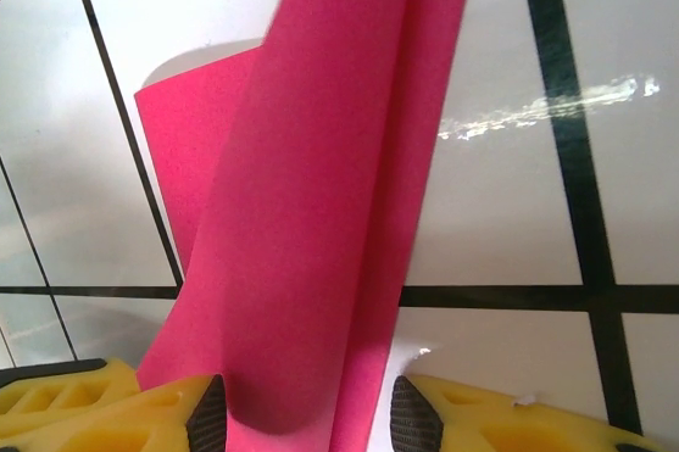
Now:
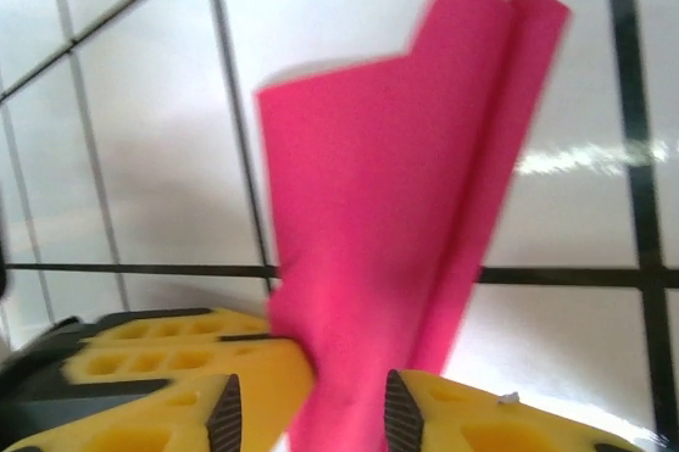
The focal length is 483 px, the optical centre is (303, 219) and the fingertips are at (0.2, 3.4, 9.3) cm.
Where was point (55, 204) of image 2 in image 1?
out of view
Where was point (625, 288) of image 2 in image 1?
[572, 312]
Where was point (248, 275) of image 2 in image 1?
[163, 297]
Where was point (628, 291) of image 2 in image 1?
[575, 317]
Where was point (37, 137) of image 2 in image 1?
out of view
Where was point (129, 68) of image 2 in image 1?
[15, 67]
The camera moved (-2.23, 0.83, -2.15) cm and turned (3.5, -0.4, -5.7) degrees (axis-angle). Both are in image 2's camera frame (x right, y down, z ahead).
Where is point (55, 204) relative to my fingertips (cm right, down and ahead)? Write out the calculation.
Same point in image 1: out of view, so can't triangulate
Depth ≈ 25.4 cm
Right of the camera = (x − centre x) × depth / focal length = (55 − 303) × 25.4 / 483 = -13.0 cm
Down from the camera = (y − centre y) × depth / focal length = (204 − 219) × 25.4 / 483 = -0.8 cm
From the fingertips = (right, down, depth) − fingertips = (-13.0, -0.8, 25.4) − (0.2, 3.4, 9.3) = (-13.2, -4.2, 16.1) cm
Between the fingers? no
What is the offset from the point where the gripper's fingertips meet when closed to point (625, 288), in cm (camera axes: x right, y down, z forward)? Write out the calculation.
Same point in image 1: (572, 312)
Lens distortion: small
With the camera's turn undone = (572, 312) rotated by (-3.5, 0.4, 5.7) degrees = (568, 371)
Disparity in y = 371 − 288 = 83 px
Pixels from centre = 371 − 219 = 152 px
Depth = (focal length × move down − pixels from centre × move ahead) / disparity = (483 × 0.83 − 152 × (-2.15)) / 83 = (400.89 − (-326.8)) / 83 = 727.69 / 83 = 8.8 cm
Right of the camera = (x − centre x) × depth / focal length = (625 − 303) × 8.8 / 483 = 5.9 cm
Down from the camera = (y − centre y) × depth / focal length = (288 − 219) × 8.8 / 483 = 1.3 cm
From the fingertips = (right, down, depth) − fingertips = (5.9, 1.3, 8.8) − (0.2, 3.4, 9.3) = (5.7, -2.1, -0.5) cm
Between the fingers? no
